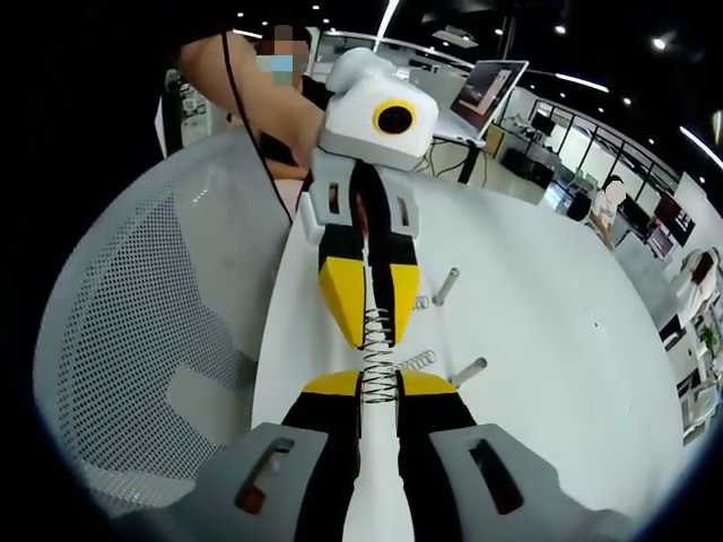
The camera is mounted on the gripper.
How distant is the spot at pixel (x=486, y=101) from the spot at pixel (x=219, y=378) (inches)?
28.1 inches

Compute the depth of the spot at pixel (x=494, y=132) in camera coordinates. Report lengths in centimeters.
366.9 centimeters

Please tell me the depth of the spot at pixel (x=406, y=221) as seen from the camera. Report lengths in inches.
6.3 inches

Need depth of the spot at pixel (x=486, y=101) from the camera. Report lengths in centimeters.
42.8 centimeters

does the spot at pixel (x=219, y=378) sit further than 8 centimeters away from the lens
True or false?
true

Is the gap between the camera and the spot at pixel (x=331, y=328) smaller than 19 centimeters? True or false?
false

